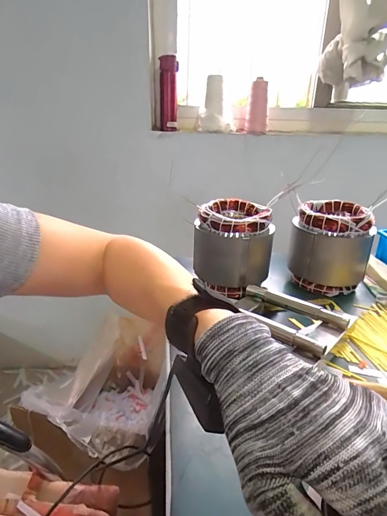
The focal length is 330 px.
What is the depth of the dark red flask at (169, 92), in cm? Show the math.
Edge pixels: (168, 54), (169, 131)
Real span: about 24.7 cm
Span in the image = sqrt((169 - 168)^2 + (131 - 54)^2) = 77 px
Depth = focal length * real span / span in the image = 330 * 24.7 / 77 = 105.9 cm
